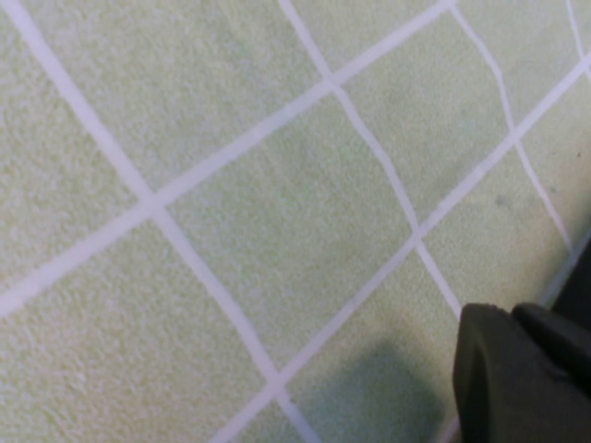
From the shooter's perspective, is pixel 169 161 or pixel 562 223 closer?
pixel 169 161

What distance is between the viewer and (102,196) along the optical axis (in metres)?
0.088

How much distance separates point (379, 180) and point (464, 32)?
5.0 cm

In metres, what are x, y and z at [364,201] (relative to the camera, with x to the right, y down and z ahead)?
(0.015, -0.006, 0.116)

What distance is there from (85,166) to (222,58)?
0.033 meters

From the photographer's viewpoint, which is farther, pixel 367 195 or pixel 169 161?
pixel 367 195

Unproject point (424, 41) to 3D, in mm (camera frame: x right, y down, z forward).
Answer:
(31, -44, 132)

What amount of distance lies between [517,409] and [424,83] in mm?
83

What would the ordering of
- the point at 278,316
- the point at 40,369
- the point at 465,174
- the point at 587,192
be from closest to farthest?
the point at 40,369 → the point at 278,316 → the point at 465,174 → the point at 587,192

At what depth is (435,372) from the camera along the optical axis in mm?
125

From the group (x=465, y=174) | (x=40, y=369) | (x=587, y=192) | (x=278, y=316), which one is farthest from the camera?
(x=587, y=192)

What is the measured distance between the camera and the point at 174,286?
0.303ft

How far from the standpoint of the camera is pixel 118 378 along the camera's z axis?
3.39 inches

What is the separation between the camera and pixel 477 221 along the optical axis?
137 millimetres

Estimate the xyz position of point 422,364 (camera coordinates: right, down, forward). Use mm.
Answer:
(29, 30, 123)

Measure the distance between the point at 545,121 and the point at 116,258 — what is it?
4.91 inches

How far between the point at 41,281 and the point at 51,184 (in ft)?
0.048

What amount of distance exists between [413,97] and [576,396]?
0.075m

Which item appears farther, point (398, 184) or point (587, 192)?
point (587, 192)

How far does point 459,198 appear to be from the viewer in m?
0.134

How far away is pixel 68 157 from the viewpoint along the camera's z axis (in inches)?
3.40

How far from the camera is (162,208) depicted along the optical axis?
0.305 feet

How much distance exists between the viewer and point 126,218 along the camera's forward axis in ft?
0.294
